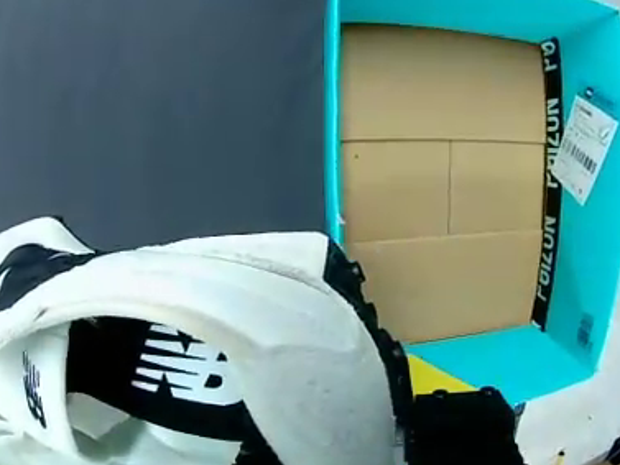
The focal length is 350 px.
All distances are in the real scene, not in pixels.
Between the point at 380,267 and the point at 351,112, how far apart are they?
0.178 metres

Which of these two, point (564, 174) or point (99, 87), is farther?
point (99, 87)

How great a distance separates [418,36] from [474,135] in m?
0.135

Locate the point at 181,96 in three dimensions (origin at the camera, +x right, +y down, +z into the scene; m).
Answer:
(-0.154, -0.153, 0.360)

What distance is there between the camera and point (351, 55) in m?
0.341

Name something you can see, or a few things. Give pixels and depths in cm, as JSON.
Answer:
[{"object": "teal shoebox", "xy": [474, 171], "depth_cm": 36.9}]

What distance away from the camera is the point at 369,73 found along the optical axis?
1.134 feet

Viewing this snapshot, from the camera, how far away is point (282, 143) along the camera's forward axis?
0.369 m

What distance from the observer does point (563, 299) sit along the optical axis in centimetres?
33.1

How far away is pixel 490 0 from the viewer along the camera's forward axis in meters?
0.240

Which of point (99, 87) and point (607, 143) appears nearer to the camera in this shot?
point (607, 143)

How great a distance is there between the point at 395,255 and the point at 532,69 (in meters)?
0.298

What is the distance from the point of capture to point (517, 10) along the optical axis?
0.247 metres

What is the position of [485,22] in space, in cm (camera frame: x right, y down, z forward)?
(18.0, -23.5, 29.1)

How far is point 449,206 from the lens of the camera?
0.377 metres

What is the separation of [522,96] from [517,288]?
255 mm

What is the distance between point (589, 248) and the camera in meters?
0.282

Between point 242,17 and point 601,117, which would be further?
point 242,17
